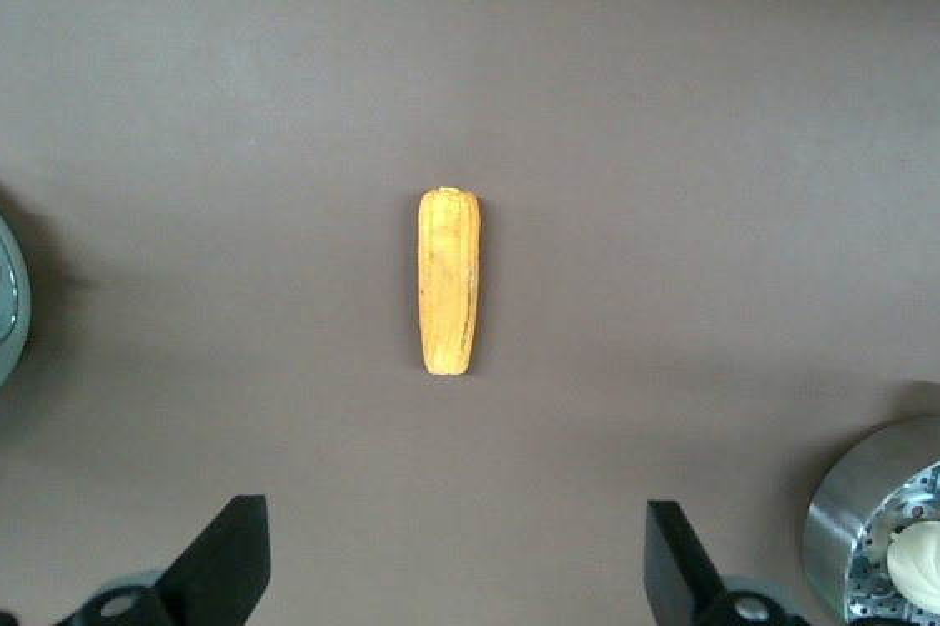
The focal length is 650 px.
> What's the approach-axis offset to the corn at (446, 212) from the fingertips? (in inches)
14.0
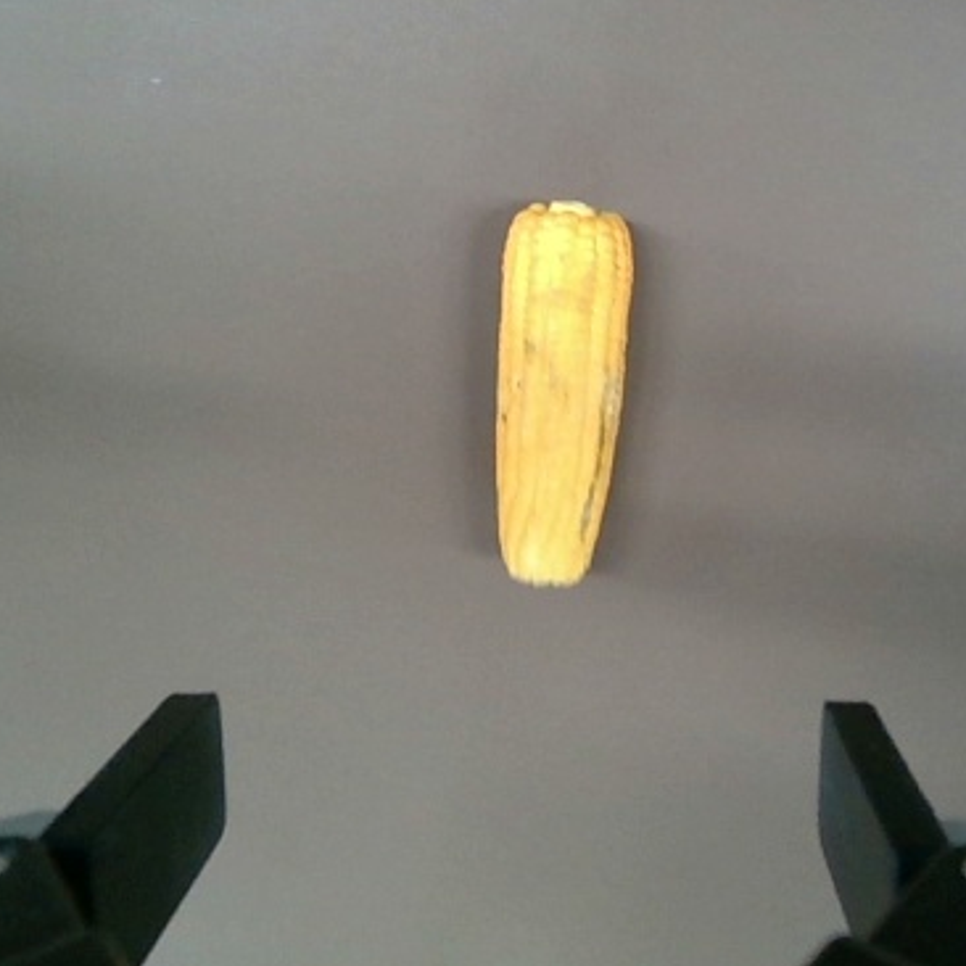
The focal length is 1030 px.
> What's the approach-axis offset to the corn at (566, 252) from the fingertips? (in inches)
8.8
